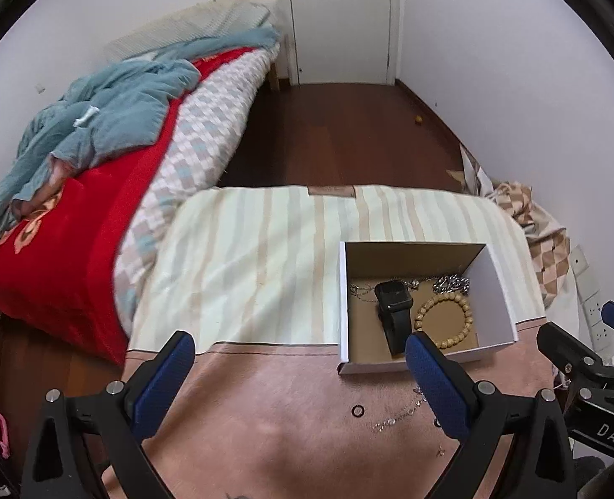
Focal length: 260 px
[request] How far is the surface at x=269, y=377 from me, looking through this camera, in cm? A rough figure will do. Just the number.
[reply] 24
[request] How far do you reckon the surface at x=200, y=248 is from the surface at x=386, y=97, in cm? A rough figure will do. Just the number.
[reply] 199
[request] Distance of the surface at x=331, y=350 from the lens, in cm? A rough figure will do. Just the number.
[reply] 26
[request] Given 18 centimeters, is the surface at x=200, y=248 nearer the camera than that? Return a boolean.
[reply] False
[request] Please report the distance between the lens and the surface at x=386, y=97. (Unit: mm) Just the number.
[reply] 1713
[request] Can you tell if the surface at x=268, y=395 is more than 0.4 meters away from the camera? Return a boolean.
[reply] False
